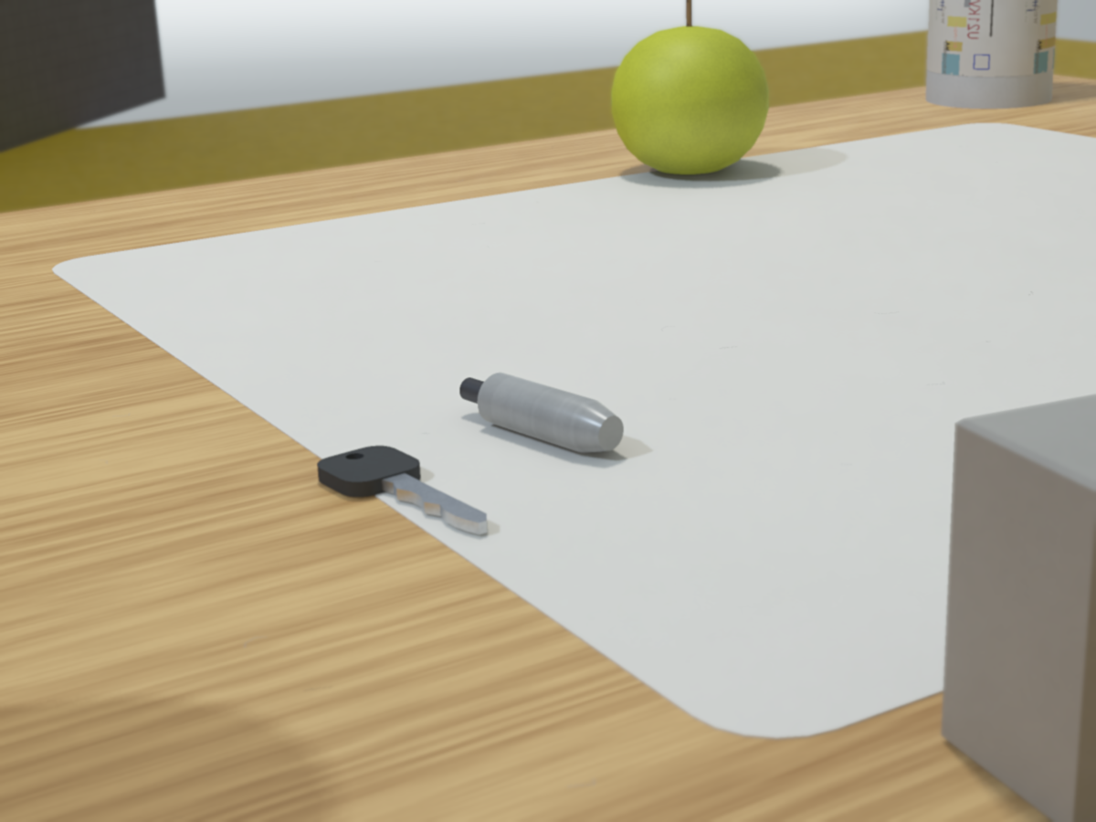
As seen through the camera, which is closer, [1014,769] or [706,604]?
[1014,769]

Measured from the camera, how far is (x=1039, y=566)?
0.22 metres

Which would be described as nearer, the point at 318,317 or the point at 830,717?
the point at 830,717

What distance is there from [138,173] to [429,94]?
1.34 m

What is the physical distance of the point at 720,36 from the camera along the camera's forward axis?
646mm

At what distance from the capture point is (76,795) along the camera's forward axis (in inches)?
9.64

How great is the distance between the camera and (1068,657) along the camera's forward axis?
0.723 ft

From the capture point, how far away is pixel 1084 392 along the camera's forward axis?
1.313 feet

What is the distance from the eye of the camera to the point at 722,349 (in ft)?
1.45

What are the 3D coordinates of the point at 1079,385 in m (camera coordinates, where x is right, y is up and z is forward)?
(0.126, 0.006, 0.405)

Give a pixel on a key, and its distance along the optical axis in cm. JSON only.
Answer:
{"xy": [397, 479], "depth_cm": 35.2}

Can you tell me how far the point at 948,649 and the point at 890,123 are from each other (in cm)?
55.6

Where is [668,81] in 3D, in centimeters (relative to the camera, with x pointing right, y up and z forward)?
(4.5, 12.2, 63.5)

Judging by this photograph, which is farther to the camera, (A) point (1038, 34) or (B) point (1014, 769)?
(A) point (1038, 34)

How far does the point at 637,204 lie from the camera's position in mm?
619

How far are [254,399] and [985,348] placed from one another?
0.18 m

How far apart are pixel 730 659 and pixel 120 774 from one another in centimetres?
9.7

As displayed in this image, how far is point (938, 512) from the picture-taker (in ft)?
1.09
